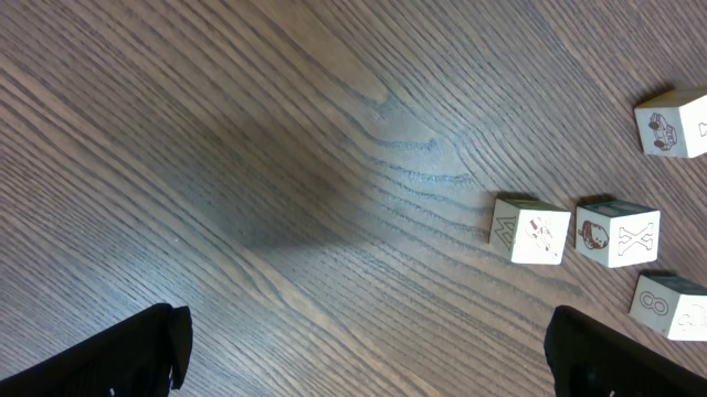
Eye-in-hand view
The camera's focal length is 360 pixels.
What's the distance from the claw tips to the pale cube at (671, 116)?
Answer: That's about 214 mm.
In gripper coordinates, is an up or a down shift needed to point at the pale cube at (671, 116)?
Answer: Move up.
